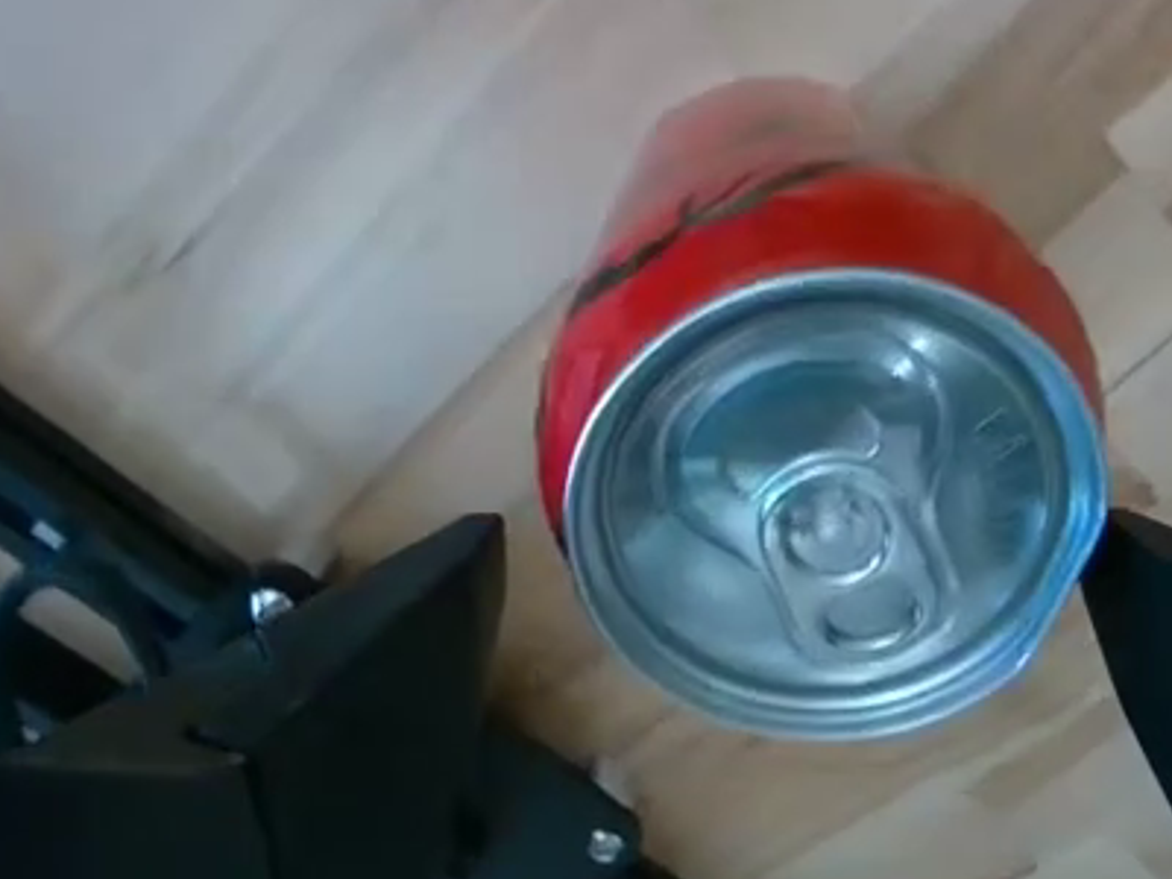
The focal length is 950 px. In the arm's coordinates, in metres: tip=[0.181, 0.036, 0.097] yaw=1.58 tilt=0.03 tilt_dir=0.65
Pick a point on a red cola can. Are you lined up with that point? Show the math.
Red cola can: pixel (821, 452)
Spot straight below the gripper: (803, 557)
Error right in the image ≈ 0.000 m
Error up in the image ≈ 0.018 m
Image right, in the arm's axes = (cos(yaw), sin(yaw)) = (cos(1.58), sin(1.58)) = (-0.009, 1.000)
Image up, in the arm's axes = (-sin(yaw), cos(yaw)) = (-1.000, -0.009)
Move = error right · image right + error up · image up = 0.000 · (-0.009, 1.000) + 0.018 · (-1.000, -0.009) = (-0.018, 0.000) m
New position = tip + move = (0.181, 0.036) + (-0.018, 0.000) = (0.163, 0.036) m
Distance to move = √((-0.018)² + 0.000²) = 0.018 m
Lined up (within 0.02 m)? 0.018 < 0.02, so yes
